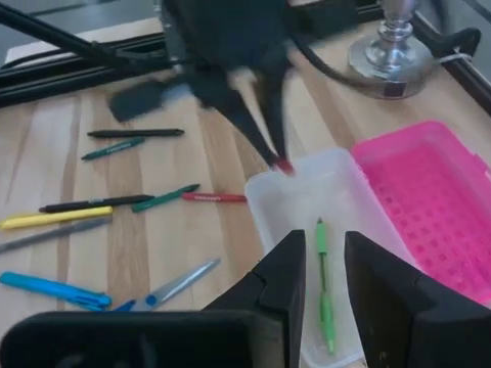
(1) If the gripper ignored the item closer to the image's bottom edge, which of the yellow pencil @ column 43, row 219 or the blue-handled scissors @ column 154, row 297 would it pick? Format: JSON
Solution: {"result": "the yellow pencil"}
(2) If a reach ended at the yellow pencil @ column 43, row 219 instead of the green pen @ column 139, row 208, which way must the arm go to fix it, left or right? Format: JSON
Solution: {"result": "right"}
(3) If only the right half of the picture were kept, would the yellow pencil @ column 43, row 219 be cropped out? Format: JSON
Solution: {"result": "yes"}
